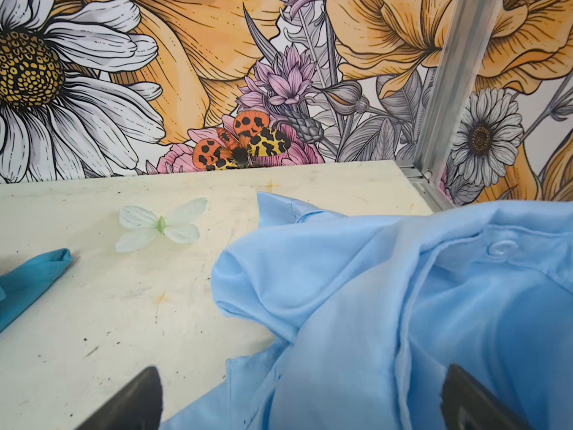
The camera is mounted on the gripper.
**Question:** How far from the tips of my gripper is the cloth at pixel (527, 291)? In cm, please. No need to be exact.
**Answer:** approx. 14 cm

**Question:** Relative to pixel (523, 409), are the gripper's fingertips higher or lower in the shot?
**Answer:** higher

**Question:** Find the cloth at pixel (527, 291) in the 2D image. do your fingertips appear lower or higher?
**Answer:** lower

